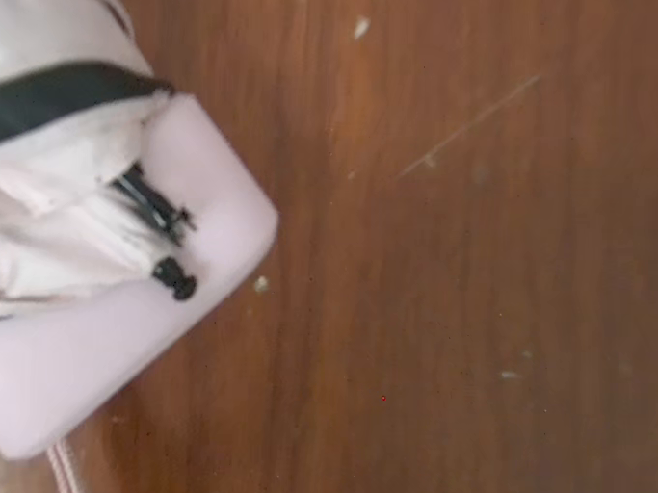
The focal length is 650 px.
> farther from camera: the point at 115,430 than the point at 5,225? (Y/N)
Y
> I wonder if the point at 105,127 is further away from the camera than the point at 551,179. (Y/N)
N
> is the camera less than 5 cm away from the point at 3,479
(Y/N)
N
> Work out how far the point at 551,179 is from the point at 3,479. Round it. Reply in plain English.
distance from the point at 551,179 to the point at 3,479 is roughly 11 cm
